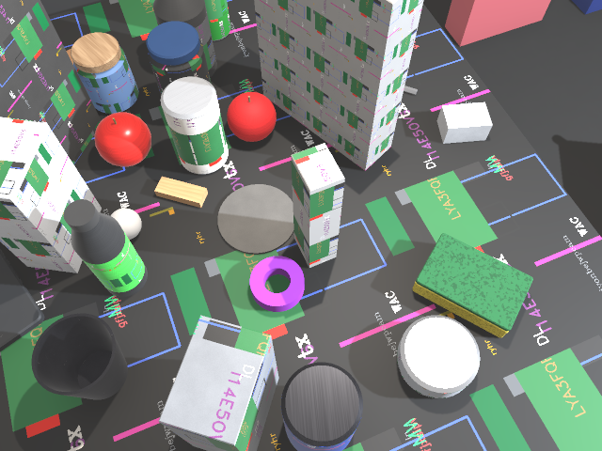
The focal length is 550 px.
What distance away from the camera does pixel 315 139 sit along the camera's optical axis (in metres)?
0.770

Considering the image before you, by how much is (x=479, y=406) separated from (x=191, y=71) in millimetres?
521

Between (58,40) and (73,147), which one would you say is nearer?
(58,40)

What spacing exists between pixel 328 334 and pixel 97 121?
44.0 centimetres

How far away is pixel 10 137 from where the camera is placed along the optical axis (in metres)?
0.556

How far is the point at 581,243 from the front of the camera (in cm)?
68.9

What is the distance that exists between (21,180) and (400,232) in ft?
1.418

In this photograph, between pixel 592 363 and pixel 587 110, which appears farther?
pixel 587 110

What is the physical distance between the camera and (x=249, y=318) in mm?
647

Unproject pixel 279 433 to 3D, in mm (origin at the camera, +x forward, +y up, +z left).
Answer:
(586, -221, 22)

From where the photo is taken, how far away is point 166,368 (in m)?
0.619

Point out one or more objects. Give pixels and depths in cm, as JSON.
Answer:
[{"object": "sponge", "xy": [473, 285], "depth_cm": 63.1}, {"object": "bottle", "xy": [105, 249], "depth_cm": 56.3}, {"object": "box", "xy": [316, 203], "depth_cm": 54.6}, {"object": "jar", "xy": [104, 72], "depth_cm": 72.6}]

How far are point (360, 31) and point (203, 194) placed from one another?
0.288 metres

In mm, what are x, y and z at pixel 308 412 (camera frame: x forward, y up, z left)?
(490, -166, -7)

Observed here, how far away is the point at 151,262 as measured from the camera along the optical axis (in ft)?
2.238

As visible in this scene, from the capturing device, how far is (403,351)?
59.2 cm

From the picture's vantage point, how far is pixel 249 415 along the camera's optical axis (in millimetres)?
469

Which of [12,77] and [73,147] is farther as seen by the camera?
[73,147]
